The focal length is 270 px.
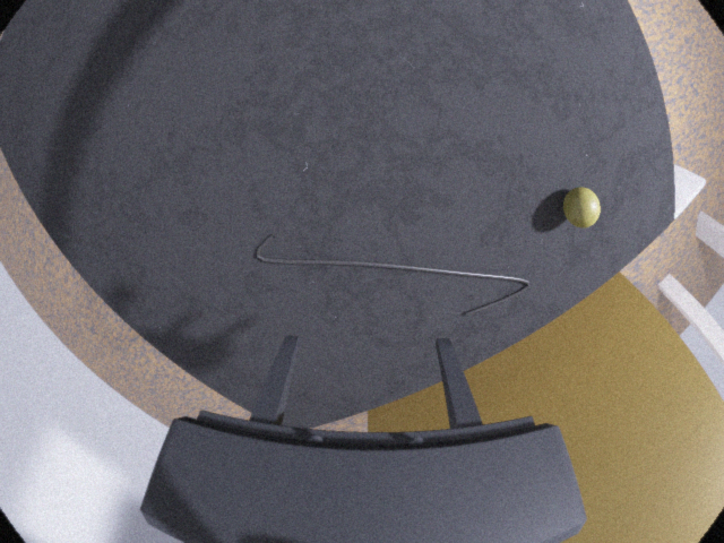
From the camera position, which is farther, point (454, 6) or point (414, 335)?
point (414, 335)

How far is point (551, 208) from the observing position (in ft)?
0.767

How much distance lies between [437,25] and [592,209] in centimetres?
21.9

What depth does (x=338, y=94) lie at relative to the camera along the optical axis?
0.606 feet

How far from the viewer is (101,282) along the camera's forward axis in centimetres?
29.0

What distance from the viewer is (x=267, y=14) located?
13.9 centimetres

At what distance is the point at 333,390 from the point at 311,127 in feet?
1.226

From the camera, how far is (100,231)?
24.3 cm

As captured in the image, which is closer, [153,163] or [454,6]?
[454,6]

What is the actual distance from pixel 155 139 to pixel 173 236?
0.368 feet

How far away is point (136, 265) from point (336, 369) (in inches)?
12.67

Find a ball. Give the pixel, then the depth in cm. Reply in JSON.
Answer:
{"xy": [582, 207], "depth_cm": 19.4}

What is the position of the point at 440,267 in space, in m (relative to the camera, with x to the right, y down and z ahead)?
(0.083, -0.004, 0.275)

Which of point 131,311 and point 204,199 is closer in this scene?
point 204,199

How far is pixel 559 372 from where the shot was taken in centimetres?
49.1

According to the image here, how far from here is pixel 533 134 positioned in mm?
194

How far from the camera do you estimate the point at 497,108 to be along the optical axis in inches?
7.27

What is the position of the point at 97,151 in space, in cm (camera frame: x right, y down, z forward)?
(-31.5, -14.4, 18.5)
